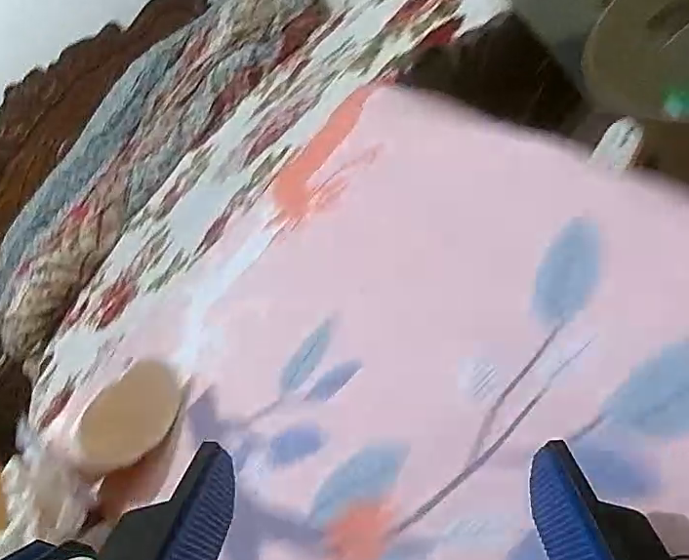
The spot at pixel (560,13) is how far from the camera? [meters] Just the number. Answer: 0.506
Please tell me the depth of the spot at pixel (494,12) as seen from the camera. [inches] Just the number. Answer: 25.5
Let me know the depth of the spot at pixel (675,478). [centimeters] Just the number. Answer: 12.2
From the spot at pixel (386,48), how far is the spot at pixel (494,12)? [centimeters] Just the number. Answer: 21.2
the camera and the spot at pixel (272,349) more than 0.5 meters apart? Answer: No.
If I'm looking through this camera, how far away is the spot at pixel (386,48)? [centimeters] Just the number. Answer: 82.6
